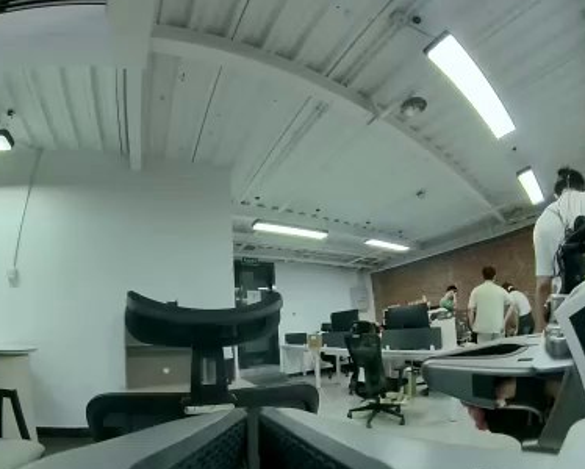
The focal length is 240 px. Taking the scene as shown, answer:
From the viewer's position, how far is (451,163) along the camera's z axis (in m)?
2.695

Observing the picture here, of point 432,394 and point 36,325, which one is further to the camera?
point 432,394

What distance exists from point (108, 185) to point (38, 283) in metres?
1.066

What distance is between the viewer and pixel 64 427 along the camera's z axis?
85.4 cm

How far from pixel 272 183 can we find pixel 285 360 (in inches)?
148.89

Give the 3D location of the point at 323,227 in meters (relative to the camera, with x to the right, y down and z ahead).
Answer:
(0.502, -0.121, 3.993)

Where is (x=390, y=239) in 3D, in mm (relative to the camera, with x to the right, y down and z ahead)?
(1916, 58, 4637)

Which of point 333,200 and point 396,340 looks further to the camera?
point 333,200

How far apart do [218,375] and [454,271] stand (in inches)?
232.45

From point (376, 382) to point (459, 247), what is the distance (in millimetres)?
4118

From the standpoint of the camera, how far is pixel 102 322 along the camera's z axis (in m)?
1.366

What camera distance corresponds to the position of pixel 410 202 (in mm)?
3764

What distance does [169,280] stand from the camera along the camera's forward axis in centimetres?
179.5

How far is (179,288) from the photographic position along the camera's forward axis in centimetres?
181.1

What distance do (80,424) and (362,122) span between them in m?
3.571

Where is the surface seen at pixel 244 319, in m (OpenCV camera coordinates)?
(-0.077, 0.138, 0.360)

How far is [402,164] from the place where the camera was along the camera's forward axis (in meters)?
2.927

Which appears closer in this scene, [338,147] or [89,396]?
[89,396]

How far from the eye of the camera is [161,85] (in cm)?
158.5

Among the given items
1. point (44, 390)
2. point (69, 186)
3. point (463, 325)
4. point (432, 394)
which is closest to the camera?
point (44, 390)

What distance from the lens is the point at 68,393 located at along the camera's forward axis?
0.990 m

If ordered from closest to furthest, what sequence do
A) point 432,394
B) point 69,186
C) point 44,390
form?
1. point 44,390
2. point 69,186
3. point 432,394

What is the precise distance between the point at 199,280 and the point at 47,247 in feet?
4.436
